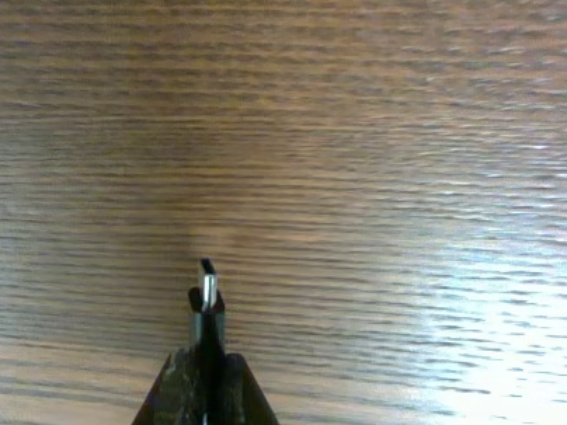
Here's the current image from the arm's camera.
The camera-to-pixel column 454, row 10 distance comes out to eight centimetres.
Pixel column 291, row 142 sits nine centimetres from the camera.
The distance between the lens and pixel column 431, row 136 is nine centimetres.
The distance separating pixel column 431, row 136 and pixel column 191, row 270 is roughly six centimetres.
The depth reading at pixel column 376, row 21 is eight centimetres.
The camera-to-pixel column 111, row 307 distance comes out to ten centimetres.
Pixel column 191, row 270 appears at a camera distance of ten centimetres.
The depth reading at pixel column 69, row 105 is nine centimetres.
